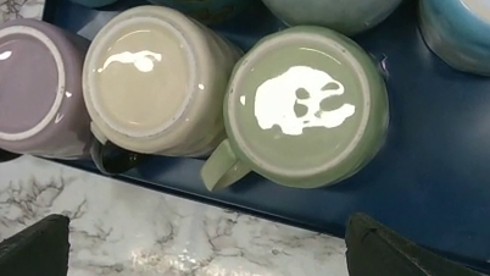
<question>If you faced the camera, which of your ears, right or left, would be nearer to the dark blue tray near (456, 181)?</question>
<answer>left</answer>
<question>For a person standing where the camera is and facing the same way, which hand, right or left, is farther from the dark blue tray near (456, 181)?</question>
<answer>left</answer>
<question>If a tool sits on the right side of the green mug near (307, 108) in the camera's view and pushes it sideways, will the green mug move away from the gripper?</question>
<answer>no</answer>
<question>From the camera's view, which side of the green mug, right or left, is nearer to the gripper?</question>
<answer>left</answer>
